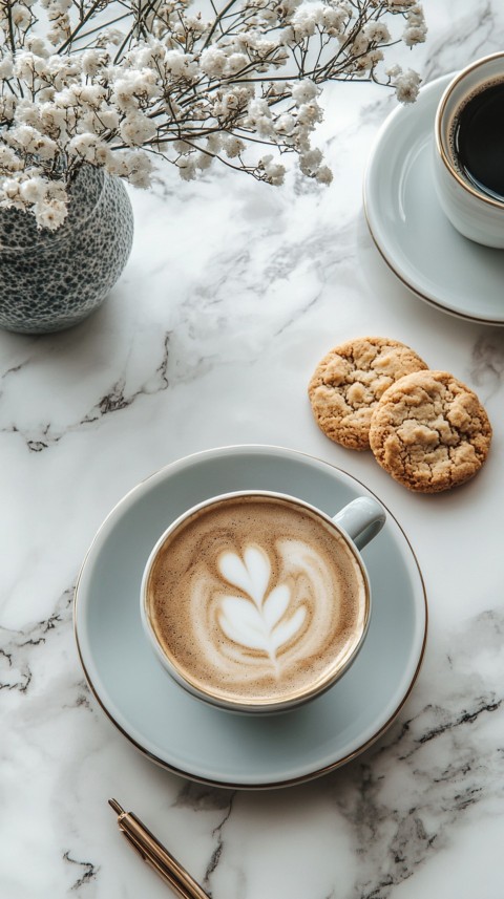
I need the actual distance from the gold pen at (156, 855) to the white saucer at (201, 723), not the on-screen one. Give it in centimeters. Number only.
6.2
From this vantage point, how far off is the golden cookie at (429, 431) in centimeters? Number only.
60.4
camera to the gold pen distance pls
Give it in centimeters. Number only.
56.1
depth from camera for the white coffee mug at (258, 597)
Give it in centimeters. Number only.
54.7
